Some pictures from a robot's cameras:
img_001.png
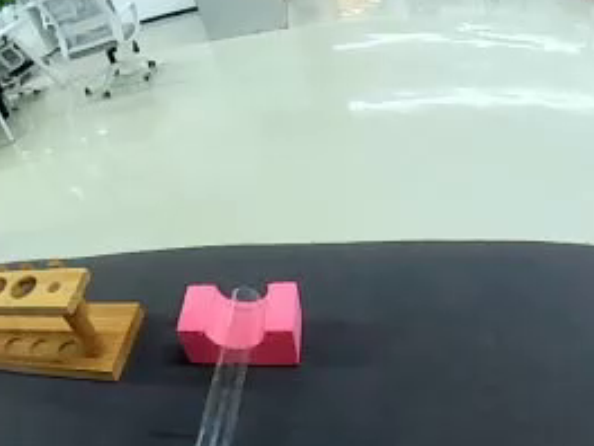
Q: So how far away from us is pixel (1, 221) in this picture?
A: about 2.11 m
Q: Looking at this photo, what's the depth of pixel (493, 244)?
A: about 0.39 m
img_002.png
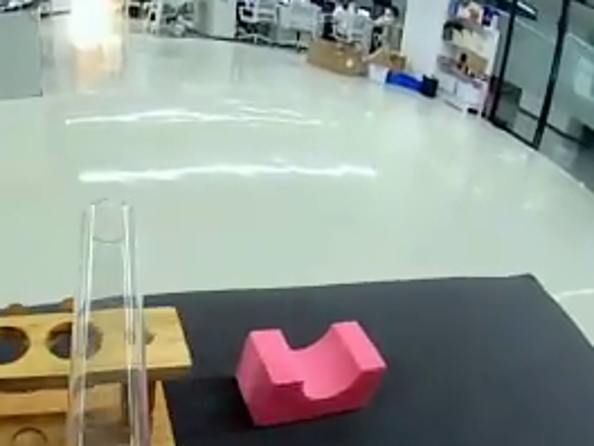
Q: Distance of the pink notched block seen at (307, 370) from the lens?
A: about 0.27 m
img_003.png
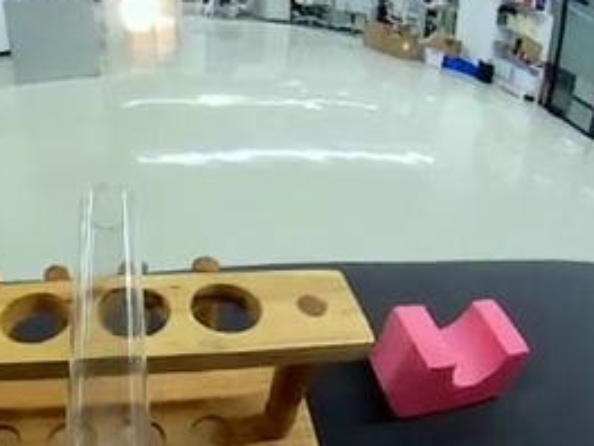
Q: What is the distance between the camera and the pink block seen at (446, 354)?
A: about 0.22 m
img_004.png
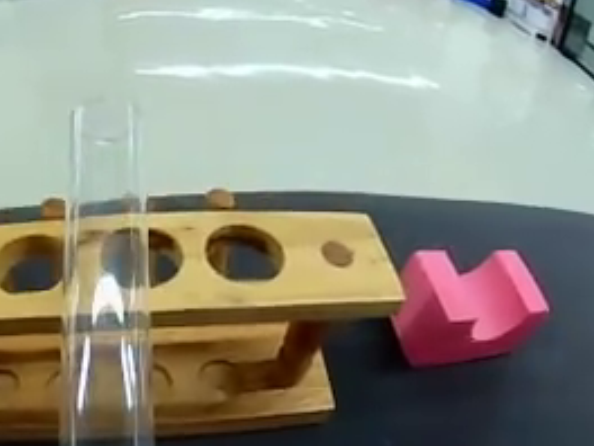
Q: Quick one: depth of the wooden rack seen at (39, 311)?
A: about 0.10 m
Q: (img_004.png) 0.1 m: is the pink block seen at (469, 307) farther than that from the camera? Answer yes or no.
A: yes
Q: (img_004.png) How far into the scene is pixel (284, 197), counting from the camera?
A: about 0.30 m
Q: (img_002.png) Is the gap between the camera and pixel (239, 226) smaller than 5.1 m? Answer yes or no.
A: yes
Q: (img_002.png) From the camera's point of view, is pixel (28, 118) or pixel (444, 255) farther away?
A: pixel (28, 118)
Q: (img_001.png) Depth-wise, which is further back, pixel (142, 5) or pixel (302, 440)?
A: pixel (142, 5)
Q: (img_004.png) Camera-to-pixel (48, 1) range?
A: about 2.92 m
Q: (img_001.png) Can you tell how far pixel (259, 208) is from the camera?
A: about 1.89 m
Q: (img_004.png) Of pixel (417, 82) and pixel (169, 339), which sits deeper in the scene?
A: pixel (417, 82)
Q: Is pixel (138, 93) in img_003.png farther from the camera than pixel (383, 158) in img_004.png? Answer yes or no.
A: yes
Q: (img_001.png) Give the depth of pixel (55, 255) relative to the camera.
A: about 1.81 m
